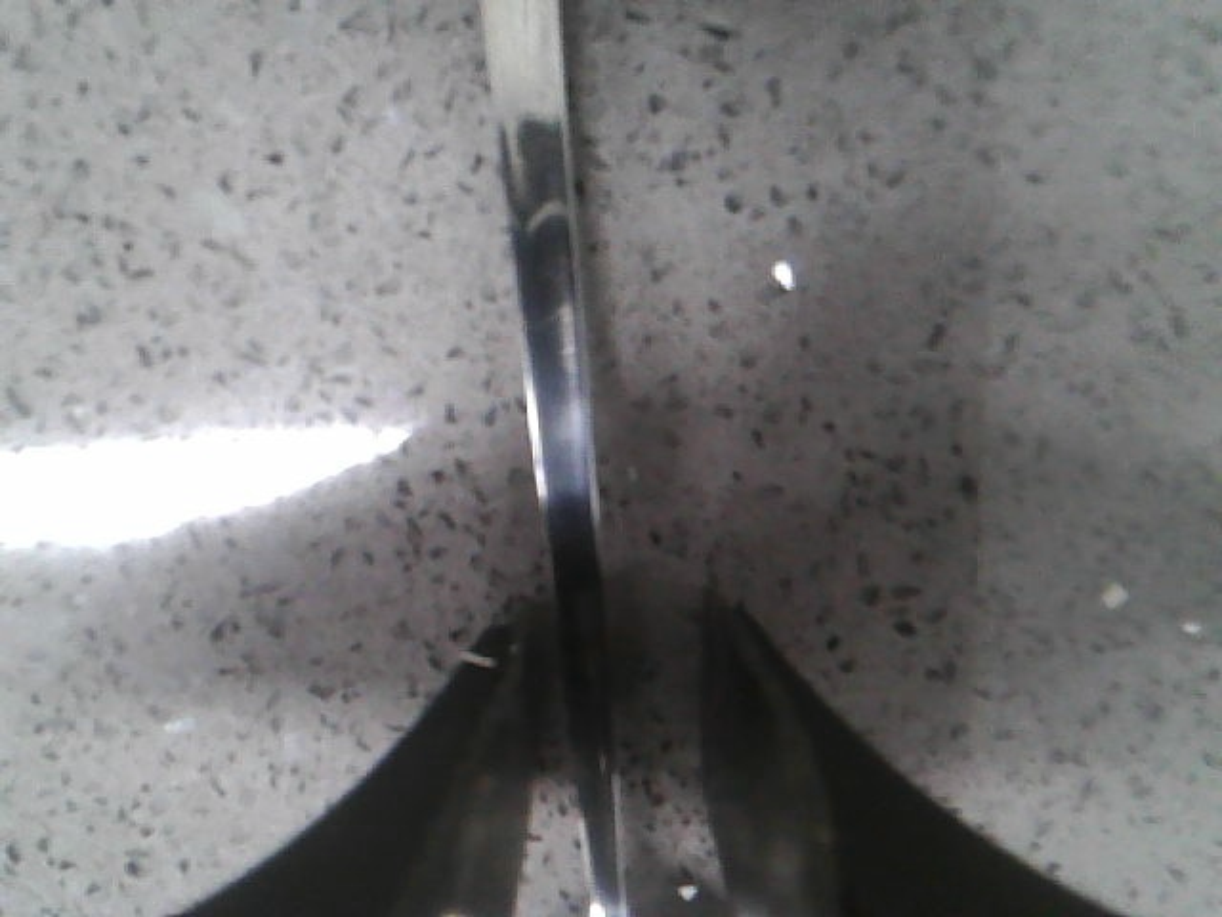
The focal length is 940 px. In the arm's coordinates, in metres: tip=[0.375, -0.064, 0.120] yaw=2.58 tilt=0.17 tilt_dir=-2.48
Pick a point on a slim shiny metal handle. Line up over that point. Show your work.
Slim shiny metal handle: at (545, 289)
Going straight down, the gripper lands at: (623, 659)
Error right in the image: about -0.008 m
Error up in the image: about 0.049 m
Image right, in the arm's axes = (cos(yaw), sin(yaw)) = (cos(2.58), sin(2.58)) = (-0.846, 0.533)
Image up, in the arm's axes = (-sin(yaw), cos(yaw)) = (-0.533, -0.846)
Move = error right * image right + error up * image up = -0.008 * (-0.846, 0.533) + 0.049 * (-0.533, -0.846) = (-0.019, -0.046) m
Goal = tip + move = (0.375, -0.064) + (-0.019, -0.046) = (0.356, -0.110) m
Length of the move = sqrt((-0.019)^2 + (-0.046)^2) = 0.050 m
Lined up to begin with (within 0.02 m)? 0.050 >= 0.02, so no
